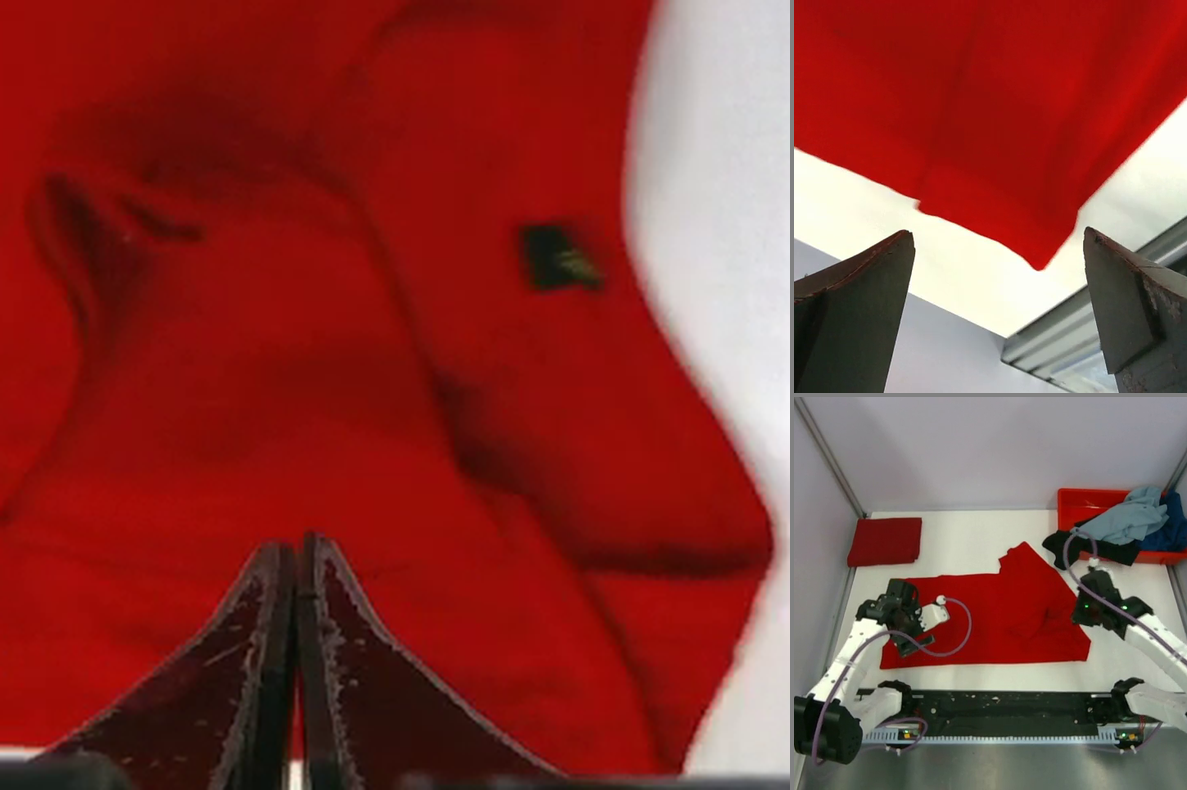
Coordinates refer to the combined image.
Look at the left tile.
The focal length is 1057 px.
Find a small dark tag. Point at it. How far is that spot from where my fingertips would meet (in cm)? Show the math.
Where the fingertips would meet: pixel (298, 560), depth ~ 14.9 cm
Small dark tag: pixel (554, 253), depth ~ 22.3 cm
Ahead = object depth - fingertip depth = 22.3 - 14.9 = 7.4 cm
Right of the fingertips ~ 5.2 cm
Down from the fingertips ~ -5.5 cm
Distance = sqrt(ahead**2 + right**2 + down**2) = sqrt(7.4**2 + 5.2**2 + (-5.5)**2) = 10.6 cm
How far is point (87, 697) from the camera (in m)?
0.29
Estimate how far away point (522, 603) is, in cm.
24.8
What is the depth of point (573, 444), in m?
0.23
